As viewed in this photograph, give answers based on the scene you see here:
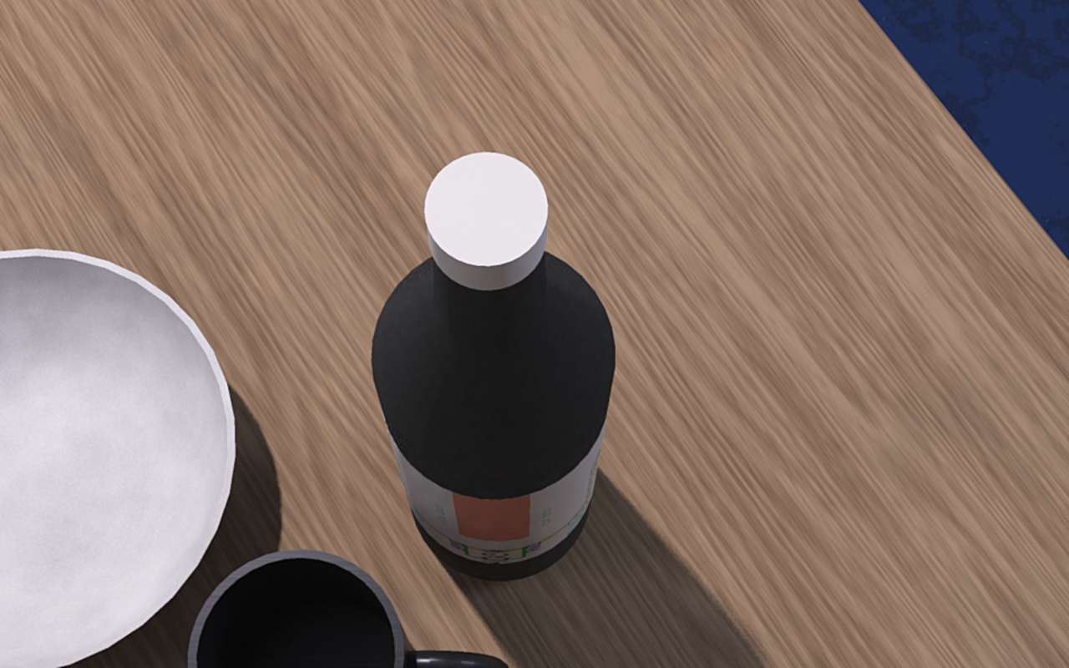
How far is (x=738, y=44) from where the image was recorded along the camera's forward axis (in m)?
0.752

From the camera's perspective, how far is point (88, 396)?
27.21 inches

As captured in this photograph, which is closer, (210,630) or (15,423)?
(210,630)

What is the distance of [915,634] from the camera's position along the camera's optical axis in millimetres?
666

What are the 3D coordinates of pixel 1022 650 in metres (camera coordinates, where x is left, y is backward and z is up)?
(-0.198, -0.665, -0.129)

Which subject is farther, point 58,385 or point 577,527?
point 58,385

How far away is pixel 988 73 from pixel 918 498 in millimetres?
1110

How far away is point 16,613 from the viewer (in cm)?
65.4

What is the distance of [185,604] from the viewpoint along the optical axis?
0.668 m

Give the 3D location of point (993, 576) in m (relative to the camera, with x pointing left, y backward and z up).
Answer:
(-0.189, -0.674, -0.100)

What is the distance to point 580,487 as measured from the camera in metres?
0.574

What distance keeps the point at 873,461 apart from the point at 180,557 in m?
0.288

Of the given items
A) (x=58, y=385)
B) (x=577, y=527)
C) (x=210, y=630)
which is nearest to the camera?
(x=210, y=630)

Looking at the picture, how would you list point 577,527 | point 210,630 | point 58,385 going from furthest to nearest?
point 58,385 → point 577,527 → point 210,630

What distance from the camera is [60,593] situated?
662 millimetres

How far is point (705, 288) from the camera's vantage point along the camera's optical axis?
714 millimetres

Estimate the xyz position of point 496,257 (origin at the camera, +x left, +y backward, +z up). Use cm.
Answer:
(0.9, -39.5, 1.8)

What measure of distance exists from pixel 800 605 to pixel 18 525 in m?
0.323

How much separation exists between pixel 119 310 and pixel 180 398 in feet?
0.148

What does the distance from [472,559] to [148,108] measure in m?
0.264

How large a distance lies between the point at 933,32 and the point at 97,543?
4.143 feet

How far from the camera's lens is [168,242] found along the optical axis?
71.8 cm
